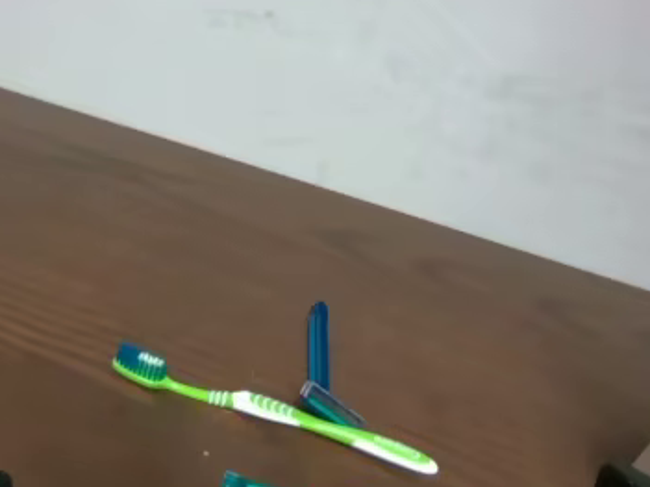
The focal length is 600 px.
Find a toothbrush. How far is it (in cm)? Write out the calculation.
Pixel: (139, 365)
Edges: (116, 357), (433, 473)
Size in the image = sqrt((433 - 116)^2 + (473 - 357)^2) = 338 px
Physical size: about 18.4 cm
Depth = focal length * physical size / size in the image = 600 * 18.4 / 338 = 32.7 cm
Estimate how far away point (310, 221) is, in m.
0.546
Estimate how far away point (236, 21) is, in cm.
55.4
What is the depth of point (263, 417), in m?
0.328
